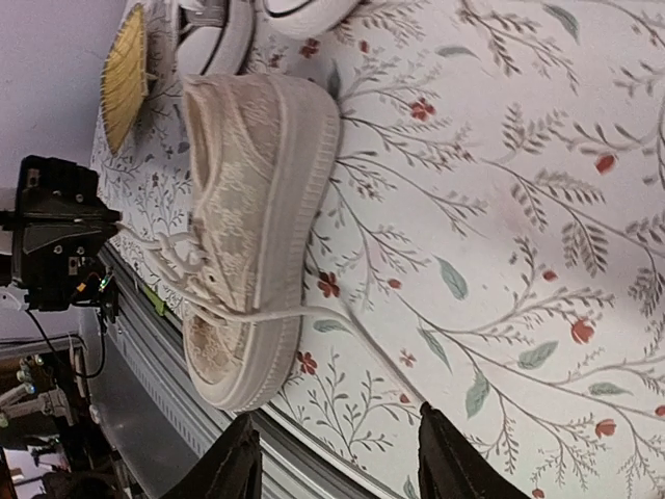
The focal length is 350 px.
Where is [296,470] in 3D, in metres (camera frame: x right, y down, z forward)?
(-0.032, 0.191, 0.260)

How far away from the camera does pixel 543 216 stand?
14.9 cm

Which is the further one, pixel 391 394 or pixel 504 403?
pixel 391 394

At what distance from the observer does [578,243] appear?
5.46 inches

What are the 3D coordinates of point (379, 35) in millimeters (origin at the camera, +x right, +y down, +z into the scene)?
(29, -133, 195)

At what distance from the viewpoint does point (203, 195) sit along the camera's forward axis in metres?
0.19

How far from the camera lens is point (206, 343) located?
255 millimetres

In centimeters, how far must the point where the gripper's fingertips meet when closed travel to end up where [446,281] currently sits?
11.1

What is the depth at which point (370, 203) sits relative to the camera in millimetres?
207

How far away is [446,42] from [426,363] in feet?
0.60

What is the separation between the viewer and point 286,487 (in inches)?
10.70

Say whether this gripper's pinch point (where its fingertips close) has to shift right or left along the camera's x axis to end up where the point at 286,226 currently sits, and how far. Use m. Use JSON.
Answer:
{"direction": "left", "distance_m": 0.030}

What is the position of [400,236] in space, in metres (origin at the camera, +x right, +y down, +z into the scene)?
(0.037, -0.006, 0.197)

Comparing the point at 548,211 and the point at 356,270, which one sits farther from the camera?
the point at 356,270

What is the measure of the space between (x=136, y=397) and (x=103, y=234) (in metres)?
0.42

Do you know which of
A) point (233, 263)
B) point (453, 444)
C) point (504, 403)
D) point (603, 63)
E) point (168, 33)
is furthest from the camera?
point (168, 33)

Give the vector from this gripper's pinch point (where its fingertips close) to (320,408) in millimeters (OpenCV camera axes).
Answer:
(-11, 65, 147)

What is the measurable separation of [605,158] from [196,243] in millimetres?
231

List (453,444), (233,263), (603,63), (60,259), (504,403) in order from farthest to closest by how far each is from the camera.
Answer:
(60,259) > (233,263) > (504,403) > (603,63) > (453,444)

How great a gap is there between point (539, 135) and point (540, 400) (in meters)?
0.13

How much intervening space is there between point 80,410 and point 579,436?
44.22 inches

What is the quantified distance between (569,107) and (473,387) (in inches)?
6.02

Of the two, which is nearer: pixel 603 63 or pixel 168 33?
pixel 603 63

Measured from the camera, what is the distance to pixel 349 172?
21.5 centimetres

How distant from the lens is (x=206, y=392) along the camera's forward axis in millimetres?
239

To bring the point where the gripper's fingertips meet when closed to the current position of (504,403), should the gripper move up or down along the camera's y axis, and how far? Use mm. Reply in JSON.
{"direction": "down", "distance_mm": 32}

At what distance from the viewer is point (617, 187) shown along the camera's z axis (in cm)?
12.5
